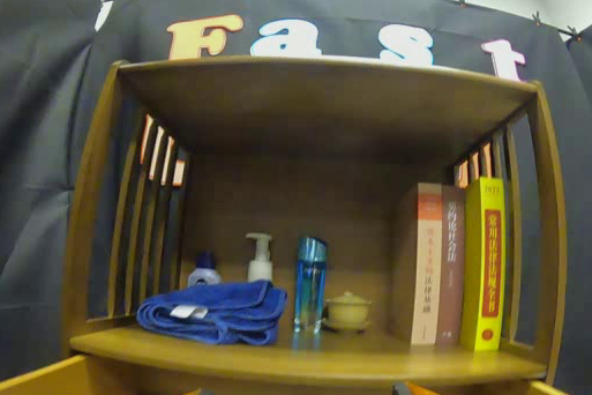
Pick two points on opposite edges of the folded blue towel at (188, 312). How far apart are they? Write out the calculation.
Real size ≈ 21.4 cm
Opposite edges: (137, 312), (282, 312)
Apparent size = 282 - 137 = 145 px
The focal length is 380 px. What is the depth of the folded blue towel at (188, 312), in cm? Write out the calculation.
Depth = focal length · real size / apparent size = 380 · 21.4 / 145 = 56.1 cm
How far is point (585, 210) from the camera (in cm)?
110.5
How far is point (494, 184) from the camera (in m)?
0.535
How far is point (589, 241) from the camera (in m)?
1.081
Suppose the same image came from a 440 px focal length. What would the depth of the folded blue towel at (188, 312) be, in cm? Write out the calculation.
Depth = focal length · real size / apparent size = 440 · 21.4 / 145 = 64.9 cm
